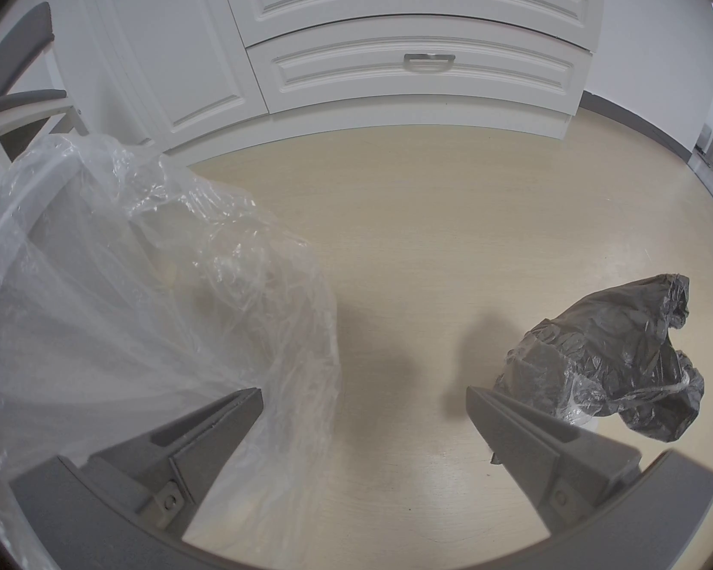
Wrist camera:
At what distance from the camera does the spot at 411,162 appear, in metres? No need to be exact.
roughly 0.39 metres
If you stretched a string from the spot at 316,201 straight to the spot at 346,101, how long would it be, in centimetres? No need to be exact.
roughly 31 centimetres
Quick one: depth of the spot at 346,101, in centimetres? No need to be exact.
roughly 44 centimetres
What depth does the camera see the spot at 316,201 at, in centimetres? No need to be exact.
roughly 36 centimetres
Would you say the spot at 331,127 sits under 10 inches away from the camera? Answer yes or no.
no
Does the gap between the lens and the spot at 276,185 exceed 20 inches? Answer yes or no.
no
